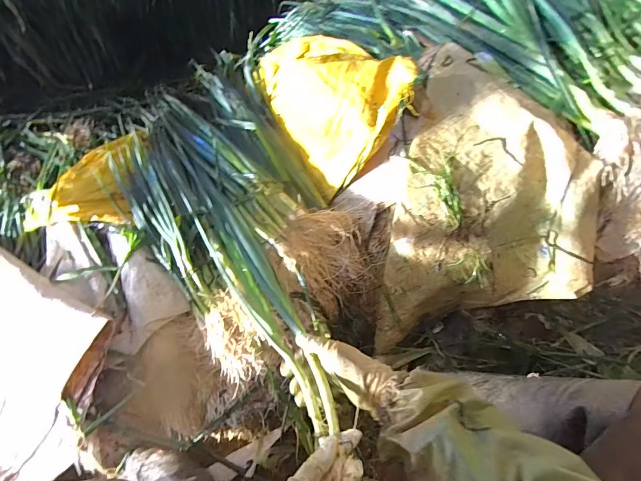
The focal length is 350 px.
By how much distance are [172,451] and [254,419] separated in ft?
0.451

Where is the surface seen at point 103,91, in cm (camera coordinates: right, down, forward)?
(-62.8, -43.2, 100.1)

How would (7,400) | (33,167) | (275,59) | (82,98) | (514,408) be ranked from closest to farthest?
(514,408), (7,400), (275,59), (33,167), (82,98)

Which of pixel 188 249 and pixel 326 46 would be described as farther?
pixel 326 46

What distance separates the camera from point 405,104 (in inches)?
20.41

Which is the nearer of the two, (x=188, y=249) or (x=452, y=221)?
(x=452, y=221)

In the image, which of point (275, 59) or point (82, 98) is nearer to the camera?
point (275, 59)

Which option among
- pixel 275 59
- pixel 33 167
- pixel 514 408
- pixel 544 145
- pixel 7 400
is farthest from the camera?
pixel 33 167

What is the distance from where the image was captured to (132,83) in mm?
1025

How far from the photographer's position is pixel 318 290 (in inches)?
23.57

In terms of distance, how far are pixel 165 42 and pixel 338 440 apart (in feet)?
4.021

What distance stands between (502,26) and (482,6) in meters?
0.055

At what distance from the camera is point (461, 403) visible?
32.7 centimetres

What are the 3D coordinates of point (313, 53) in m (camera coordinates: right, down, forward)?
(-0.015, -0.391, 0.723)

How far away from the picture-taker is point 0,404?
60.0 centimetres

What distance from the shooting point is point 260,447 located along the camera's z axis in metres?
0.607

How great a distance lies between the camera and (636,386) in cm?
36.7

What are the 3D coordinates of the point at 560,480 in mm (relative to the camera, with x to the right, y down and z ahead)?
(178, 178, 256)

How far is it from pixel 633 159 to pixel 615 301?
43.6cm

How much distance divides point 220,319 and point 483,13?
0.677 metres

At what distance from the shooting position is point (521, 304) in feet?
2.503

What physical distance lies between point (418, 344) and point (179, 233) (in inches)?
19.60

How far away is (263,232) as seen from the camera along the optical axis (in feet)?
2.082
